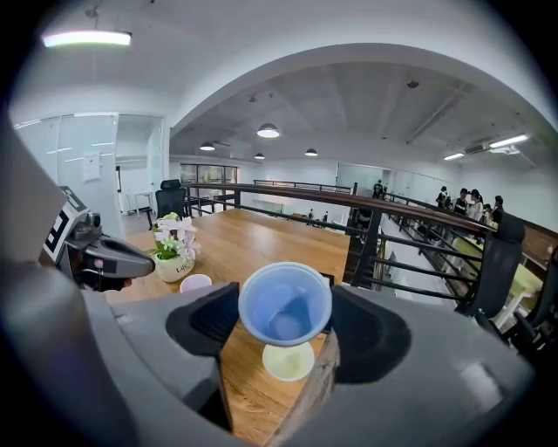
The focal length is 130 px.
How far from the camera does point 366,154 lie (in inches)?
176.76

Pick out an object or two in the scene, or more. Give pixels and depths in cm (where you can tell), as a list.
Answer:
- blue cup (286, 301): 10.3 cm
- yellow cup (288, 361)

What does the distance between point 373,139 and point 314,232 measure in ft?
18.745

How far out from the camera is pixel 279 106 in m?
3.220

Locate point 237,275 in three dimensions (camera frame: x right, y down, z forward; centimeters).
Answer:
(-14.3, 17.9, 40.2)

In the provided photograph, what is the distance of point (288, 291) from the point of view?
0.106 metres

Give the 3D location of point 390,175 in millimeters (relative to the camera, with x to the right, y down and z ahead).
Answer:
(4489, -1882, 4387)

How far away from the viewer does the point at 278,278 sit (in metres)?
0.108

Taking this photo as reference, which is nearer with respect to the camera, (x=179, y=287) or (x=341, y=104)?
(x=179, y=287)

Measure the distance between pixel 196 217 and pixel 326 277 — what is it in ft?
3.089

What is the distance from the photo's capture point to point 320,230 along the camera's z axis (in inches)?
32.27

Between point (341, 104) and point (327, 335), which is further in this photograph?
point (341, 104)

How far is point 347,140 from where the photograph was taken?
4543mm

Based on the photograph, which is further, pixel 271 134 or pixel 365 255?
pixel 271 134

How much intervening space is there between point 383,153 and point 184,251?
634.2 cm

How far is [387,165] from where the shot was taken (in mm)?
4203

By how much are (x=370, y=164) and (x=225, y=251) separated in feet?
20.073

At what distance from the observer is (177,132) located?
213.1cm
